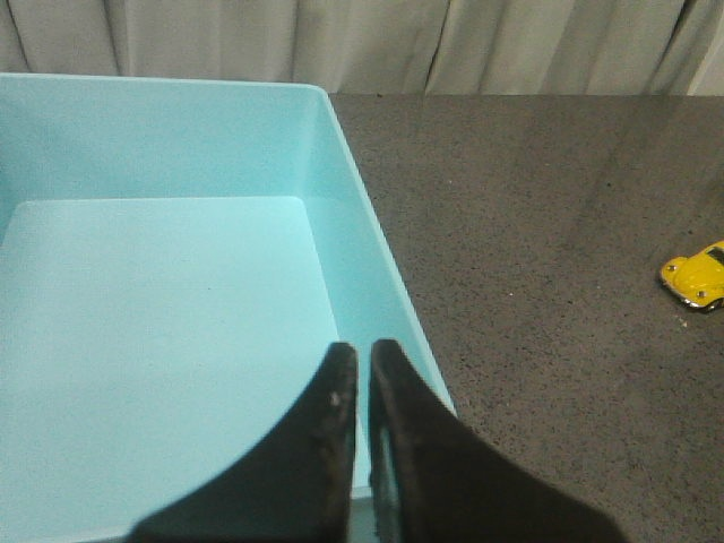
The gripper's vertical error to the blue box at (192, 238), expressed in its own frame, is 2.7 inches down.
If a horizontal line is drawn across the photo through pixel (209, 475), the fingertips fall above it.
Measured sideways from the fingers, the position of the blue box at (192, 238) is 4.9 inches to the left.
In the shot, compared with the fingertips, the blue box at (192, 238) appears higher.
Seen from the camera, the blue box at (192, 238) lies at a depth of 16.6 inches.
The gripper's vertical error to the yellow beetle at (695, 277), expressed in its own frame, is 4.3 inches down.
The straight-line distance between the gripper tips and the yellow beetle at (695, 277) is 17.1 inches.
